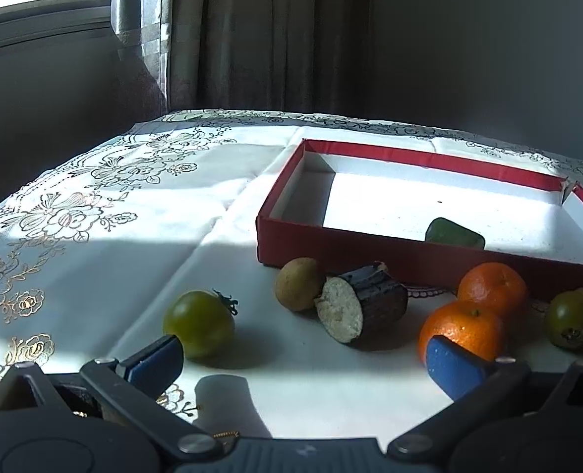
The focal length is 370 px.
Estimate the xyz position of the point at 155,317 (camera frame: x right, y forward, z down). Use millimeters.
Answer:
(-77, 195, 45)

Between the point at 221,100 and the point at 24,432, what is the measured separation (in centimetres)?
78.8

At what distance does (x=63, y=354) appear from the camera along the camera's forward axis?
0.162 m

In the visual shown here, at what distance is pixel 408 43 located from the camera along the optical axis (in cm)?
115.7

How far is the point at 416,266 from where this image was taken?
0.214 meters

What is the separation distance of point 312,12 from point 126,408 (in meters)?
1.076

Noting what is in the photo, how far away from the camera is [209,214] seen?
304 millimetres

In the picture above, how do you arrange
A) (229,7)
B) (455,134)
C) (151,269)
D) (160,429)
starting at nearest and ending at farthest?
(160,429) → (151,269) → (455,134) → (229,7)

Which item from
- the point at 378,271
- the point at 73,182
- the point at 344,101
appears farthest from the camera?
the point at 344,101

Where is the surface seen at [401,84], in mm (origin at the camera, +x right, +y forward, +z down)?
(396, 1233, -561)

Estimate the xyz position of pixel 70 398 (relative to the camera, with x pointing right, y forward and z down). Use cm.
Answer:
(-6.2, 8.2, 4.4)

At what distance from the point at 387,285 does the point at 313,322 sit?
0.046m

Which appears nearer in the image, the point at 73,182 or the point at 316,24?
the point at 73,182

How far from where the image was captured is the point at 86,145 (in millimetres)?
742

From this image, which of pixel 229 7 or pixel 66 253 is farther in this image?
pixel 229 7

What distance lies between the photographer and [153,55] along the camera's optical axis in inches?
26.16

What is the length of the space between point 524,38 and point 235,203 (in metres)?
1.257

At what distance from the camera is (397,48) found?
46.57 inches

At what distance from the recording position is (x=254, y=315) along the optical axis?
0.201 meters

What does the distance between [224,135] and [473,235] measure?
1.314 ft

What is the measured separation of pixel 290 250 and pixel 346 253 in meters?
0.034

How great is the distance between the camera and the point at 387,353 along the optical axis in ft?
0.577

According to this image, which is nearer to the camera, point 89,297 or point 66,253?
point 89,297
